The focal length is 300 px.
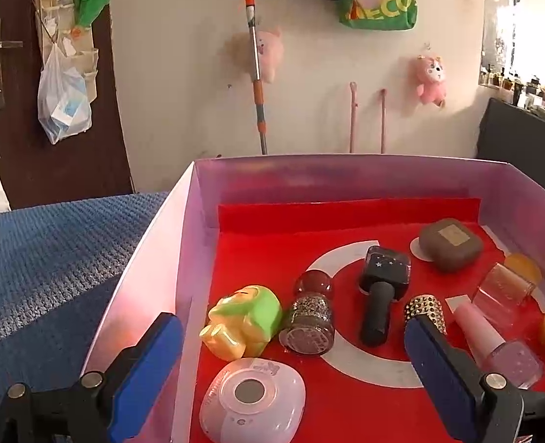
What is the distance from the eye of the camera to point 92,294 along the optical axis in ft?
0.672

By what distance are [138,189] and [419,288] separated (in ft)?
4.849

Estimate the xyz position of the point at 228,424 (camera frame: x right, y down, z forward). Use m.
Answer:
(-0.020, 0.085, 0.105)

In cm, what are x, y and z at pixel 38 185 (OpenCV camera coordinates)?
(-68.6, -11.3, 68.2)

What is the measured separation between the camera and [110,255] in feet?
0.810

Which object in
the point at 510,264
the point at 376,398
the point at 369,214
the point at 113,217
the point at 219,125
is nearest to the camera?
the point at 376,398

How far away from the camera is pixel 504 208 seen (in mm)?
248

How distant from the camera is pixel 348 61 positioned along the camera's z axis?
3.684 feet

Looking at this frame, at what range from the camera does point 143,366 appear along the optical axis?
0.256 feet

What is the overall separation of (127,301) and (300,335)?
0.297 ft

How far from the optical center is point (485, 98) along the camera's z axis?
1.182 meters

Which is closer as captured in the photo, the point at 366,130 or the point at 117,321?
the point at 117,321

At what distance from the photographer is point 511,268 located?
17.9cm

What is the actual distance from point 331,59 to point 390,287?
1.200 meters

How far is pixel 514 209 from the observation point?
23.3cm

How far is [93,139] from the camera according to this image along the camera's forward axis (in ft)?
3.292

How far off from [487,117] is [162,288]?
1664mm

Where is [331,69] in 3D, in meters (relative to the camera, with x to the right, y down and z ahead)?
(0.240, -0.648, 1.144)

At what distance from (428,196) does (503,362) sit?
0.171 metres

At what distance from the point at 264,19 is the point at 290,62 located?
8.66 inches

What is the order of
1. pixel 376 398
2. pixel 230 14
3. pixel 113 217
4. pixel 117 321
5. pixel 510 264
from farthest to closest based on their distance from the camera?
1. pixel 230 14
2. pixel 113 217
3. pixel 510 264
4. pixel 376 398
5. pixel 117 321

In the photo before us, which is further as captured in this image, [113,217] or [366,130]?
[366,130]

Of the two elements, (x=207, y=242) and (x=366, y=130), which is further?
(x=366, y=130)
